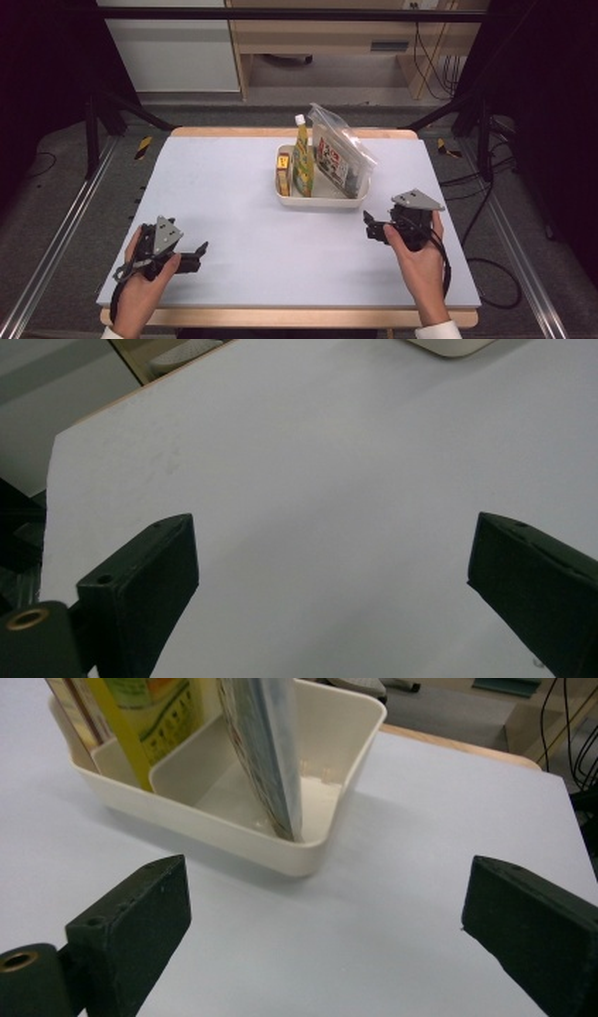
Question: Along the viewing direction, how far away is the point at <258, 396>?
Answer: 30 cm

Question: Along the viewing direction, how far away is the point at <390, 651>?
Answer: 14 cm

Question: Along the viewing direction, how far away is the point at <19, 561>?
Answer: 111 cm

